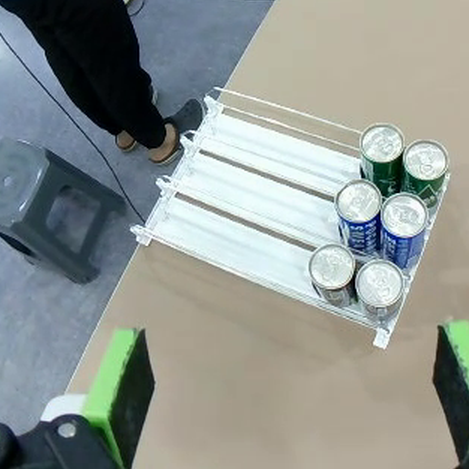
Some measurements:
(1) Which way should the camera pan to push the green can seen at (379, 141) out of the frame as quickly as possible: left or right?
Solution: left
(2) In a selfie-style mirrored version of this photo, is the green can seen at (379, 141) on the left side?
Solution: yes
